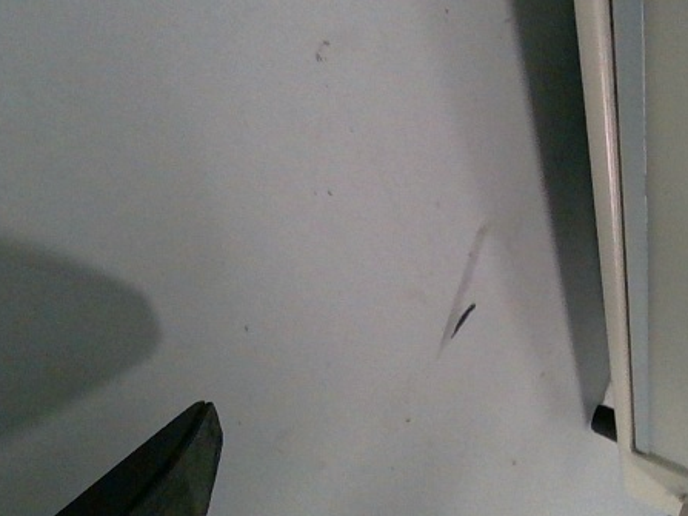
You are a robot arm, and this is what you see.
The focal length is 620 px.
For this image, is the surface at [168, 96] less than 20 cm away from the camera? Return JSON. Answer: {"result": true}
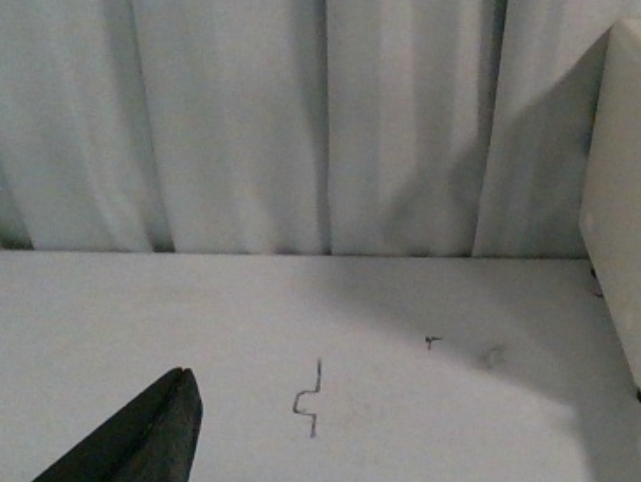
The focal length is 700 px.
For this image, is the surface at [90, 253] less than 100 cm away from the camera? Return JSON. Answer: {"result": true}
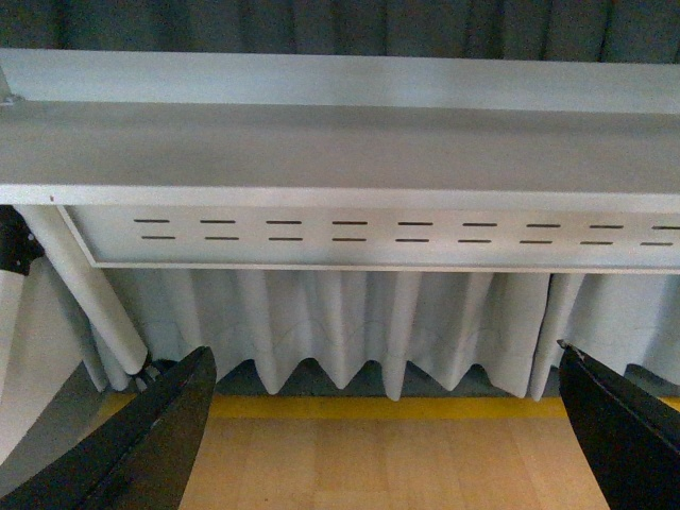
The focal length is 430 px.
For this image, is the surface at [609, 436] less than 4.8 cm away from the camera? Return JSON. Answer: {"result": false}
